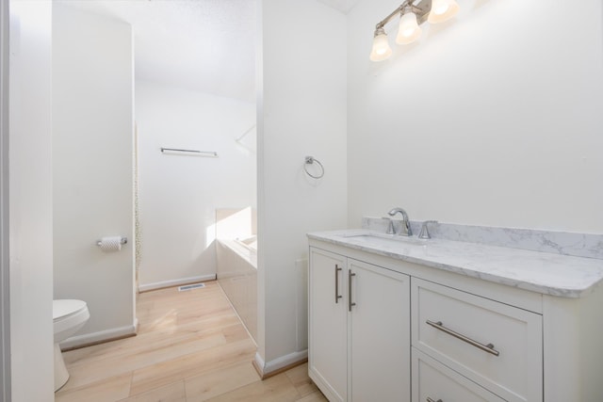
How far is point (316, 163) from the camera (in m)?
1.65
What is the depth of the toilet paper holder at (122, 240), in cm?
193.8
